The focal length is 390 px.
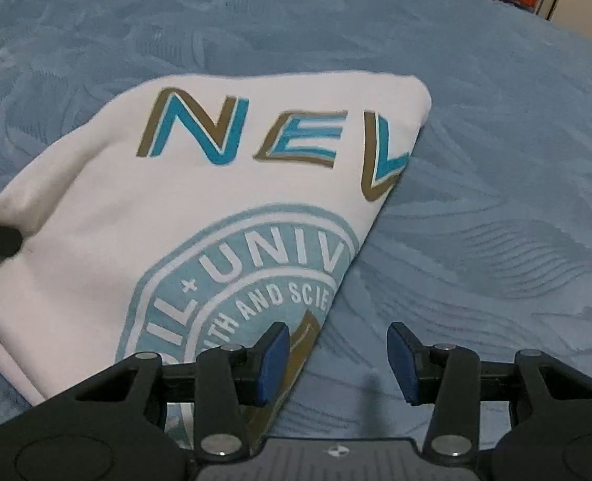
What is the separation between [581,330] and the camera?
0.627 ft

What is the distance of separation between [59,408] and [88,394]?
0.012 meters

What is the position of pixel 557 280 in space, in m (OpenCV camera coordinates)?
(0.170, 0.027, 0.214)

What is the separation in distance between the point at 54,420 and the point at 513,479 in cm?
7.8

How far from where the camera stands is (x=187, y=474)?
2.01 inches

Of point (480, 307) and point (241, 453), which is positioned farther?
point (480, 307)

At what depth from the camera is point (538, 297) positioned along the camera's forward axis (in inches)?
8.12

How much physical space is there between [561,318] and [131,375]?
0.759 ft

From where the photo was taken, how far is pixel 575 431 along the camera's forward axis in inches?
1.89

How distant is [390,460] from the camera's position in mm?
53

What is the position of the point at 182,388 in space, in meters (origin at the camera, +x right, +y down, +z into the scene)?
(-0.028, 0.036, 0.088)

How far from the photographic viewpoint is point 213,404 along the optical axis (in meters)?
0.071

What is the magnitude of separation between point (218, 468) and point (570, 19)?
2866mm

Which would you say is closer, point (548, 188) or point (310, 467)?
point (310, 467)

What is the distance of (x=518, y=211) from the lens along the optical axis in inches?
9.99

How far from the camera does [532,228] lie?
0.797ft

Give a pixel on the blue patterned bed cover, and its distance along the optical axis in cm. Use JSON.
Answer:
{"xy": [545, 180], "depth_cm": 28.1}

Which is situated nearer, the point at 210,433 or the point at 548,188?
the point at 210,433
